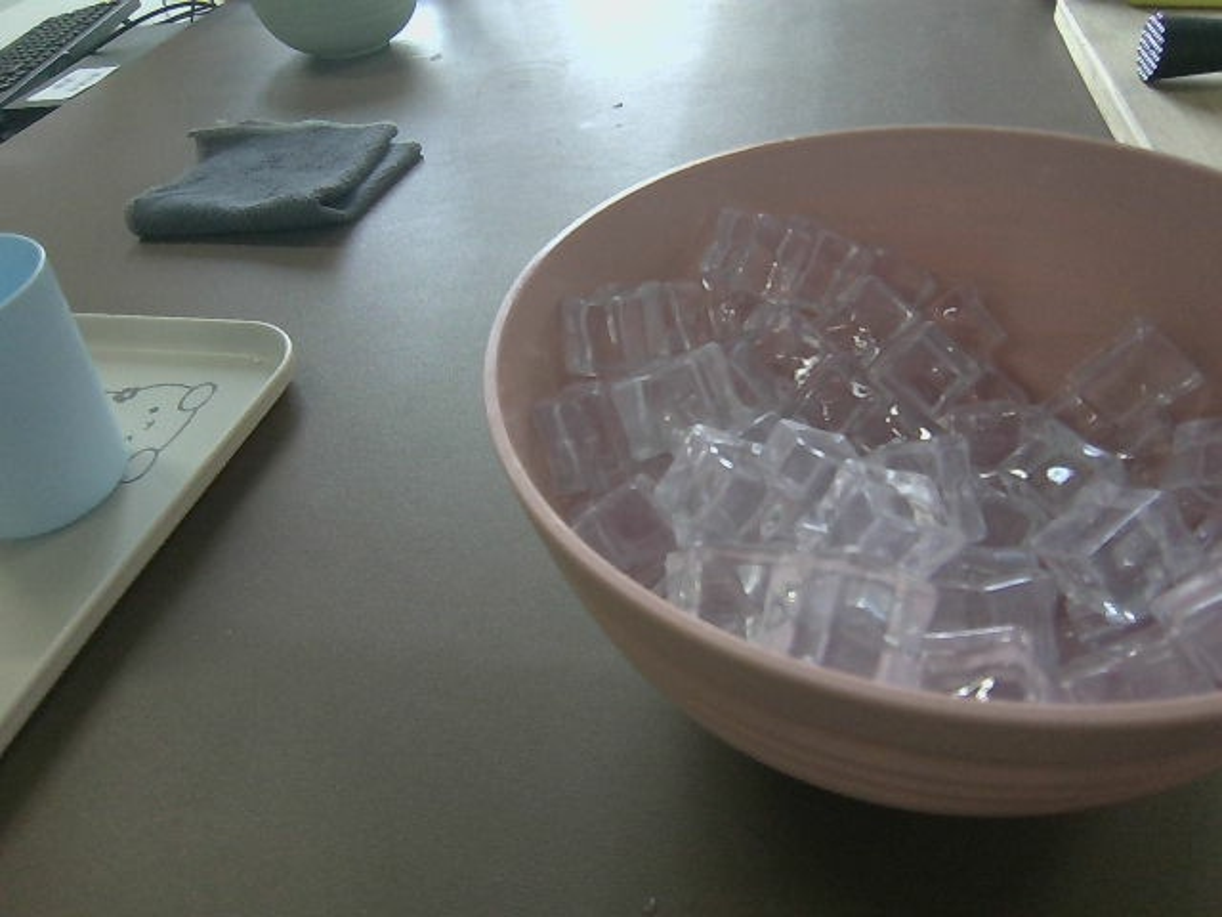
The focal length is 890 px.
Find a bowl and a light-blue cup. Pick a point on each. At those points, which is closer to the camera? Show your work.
Bowl: pixel (333, 29), depth ≈ 65.0 cm
Light-blue cup: pixel (62, 440), depth ≈ 29.8 cm
Compare the depths: 29.8 < 65.0
Closer to the camera: light-blue cup
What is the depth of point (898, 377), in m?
0.251
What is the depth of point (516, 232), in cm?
44.6
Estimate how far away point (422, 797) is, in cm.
22.6
